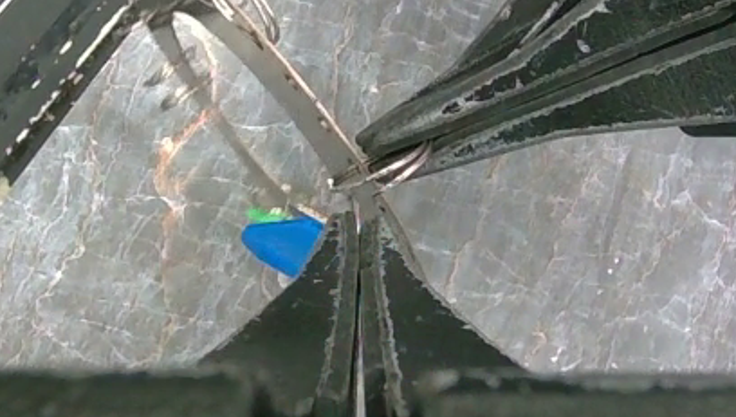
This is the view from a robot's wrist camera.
Along the camera's viewing axis, point (493, 152) is 15.8 centimeters out.
Point (300, 71) is at a depth of 37.4 centimeters.
The segment joining point (551, 60) and point (415, 361) has a length of 8.4 centimeters.
